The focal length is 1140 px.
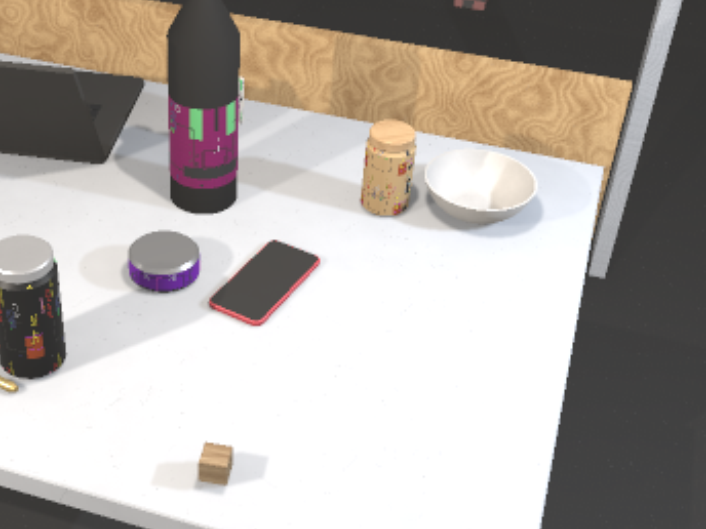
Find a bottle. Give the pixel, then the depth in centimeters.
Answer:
(204,99), 135.6 centimeters

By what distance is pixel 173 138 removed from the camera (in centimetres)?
140.9

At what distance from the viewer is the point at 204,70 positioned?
1.333 meters

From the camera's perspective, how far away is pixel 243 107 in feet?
5.359

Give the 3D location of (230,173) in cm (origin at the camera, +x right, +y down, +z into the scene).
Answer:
(-15.6, -11.7, 144.4)

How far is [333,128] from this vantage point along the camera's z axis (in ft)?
5.422

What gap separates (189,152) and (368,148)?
22.4 cm

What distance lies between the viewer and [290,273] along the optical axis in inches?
53.61

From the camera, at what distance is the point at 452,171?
153.9 centimetres

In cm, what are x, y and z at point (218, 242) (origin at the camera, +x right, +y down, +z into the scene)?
(-16.8, -2.7, 141.3)

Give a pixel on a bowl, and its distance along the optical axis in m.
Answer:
(479, 185), 1.544 m

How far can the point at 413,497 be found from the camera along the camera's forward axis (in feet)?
3.651

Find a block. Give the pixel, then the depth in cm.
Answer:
(216,464), 108.5 cm

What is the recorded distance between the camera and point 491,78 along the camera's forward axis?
5.315 ft
